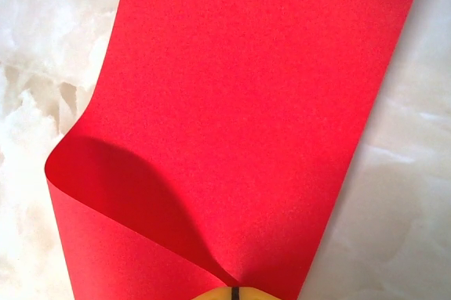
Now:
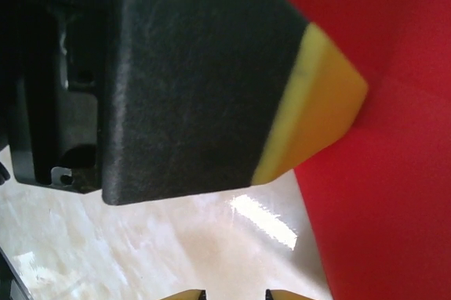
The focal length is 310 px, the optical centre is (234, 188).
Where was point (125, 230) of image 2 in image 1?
out of view
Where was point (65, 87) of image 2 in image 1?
out of view
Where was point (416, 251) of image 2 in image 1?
out of view
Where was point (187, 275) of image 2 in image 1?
out of view
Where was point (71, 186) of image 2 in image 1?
moved
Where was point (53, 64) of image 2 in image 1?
out of view
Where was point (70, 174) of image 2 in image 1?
out of view
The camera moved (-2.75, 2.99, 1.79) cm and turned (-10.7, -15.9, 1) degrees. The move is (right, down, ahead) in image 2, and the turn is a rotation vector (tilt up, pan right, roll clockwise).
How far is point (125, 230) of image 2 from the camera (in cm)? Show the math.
Match in image 1: out of view, so can't triangulate
Depth by eye ≈ 17.1 cm
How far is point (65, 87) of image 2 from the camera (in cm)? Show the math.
Match in image 1: out of view, so can't triangulate
Depth by eye ≈ 5.9 cm
